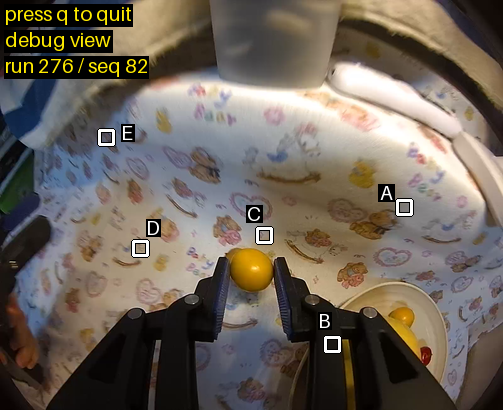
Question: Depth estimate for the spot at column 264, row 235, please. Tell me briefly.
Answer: Depth: 17.4 cm.

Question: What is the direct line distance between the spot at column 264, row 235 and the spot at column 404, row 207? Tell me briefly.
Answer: Roughly 12.0 cm in a straight line.

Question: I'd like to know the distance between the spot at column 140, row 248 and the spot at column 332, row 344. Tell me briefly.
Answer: Estimated: 20.2 cm.

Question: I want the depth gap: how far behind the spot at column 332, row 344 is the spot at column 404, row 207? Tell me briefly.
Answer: 4.3 cm.

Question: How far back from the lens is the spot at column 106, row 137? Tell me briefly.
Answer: Its depth is about 15.6 cm.

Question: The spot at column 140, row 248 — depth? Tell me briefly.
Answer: 18.5 cm.

